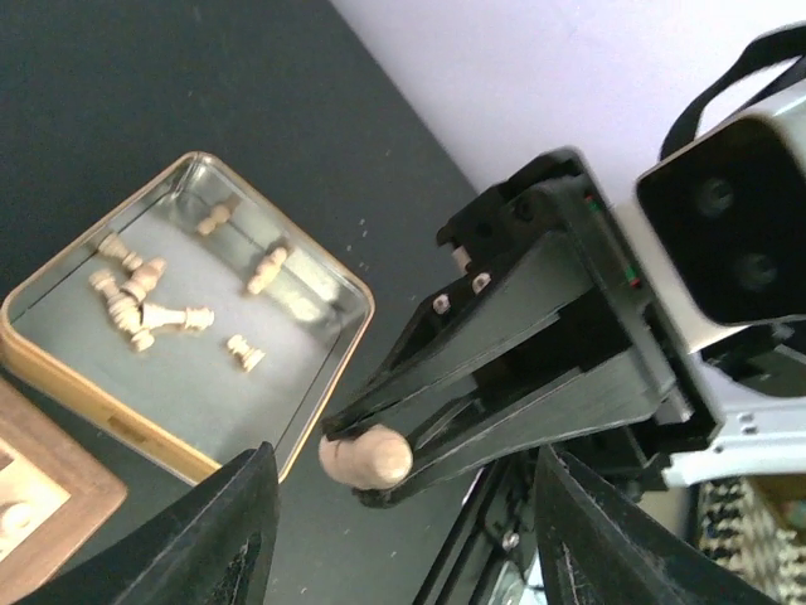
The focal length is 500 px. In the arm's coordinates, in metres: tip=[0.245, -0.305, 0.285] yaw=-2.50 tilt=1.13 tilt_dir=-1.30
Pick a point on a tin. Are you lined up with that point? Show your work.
Tin: pixel (126, 416)
Spot straight below the gripper: (390, 481)
Gap right in the picture ~ -0.026 m
Gap up in the picture ~ 0.066 m
Picture right, in the arm's axes = (cos(yaw), sin(yaw)) = (cos(-2.50), sin(-2.50)) = (-0.801, -0.598)
Picture up, in the arm's axes = (-sin(yaw), cos(yaw)) = (0.598, -0.801)
Move = gap right * picture right + gap up * picture up = -0.026 * (-0.801, -0.598) + 0.066 * (0.598, -0.801) = (0.060, -0.037) m
Target = tip + move = (0.245, -0.305) + (0.060, -0.037) = (0.305, -0.342) m
Length of the move = sqrt(0.060**2 + (-0.037)**2) = 0.070 m
Lined up (within 0.02 m)? 0.070 >= 0.02, so no
